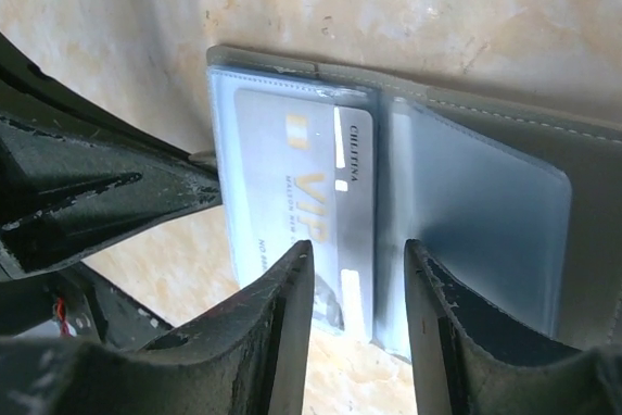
If a robot told to pick up whichever of the silver-grey credit card near <303, 137> or the wallet is on the right grabbed the wrong one, which did it grab?
Answer: the silver-grey credit card
A person stands in front of the camera, facing it. Which of their hands, right or left, is nearer to the wallet?
Answer: left
